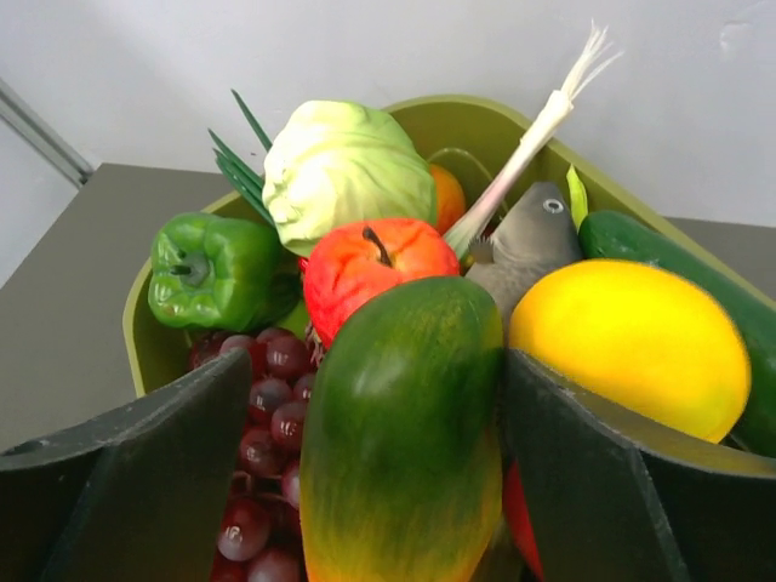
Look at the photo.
Input: What is the remaining forward travel for the fingers to reach the cucumber, in centimeters?
Output: 6.1 cm
Input: I'm aiming for the green pepper: left or right from here?
Output: left
Input: How much lateral travel brings the tool tip in line with the orange-and-green fruit located at 406,450, in centimeters?
Output: right by 0.9 cm
Input: Give the horizontal offset in the image from the fingertips to the round red fruit located at 365,268. (in centimeters)
Output: left by 0.5 cm
Input: Operator question: is the cucumber on the right of the gripper?
Output: yes
Input: Is the tub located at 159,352 to the gripper's left or to its right?
Output: left
Input: left or right of the gripper, the yellow lemon?
Output: right
Input: To grab the pale cabbage, do I steer left or right?
Output: left
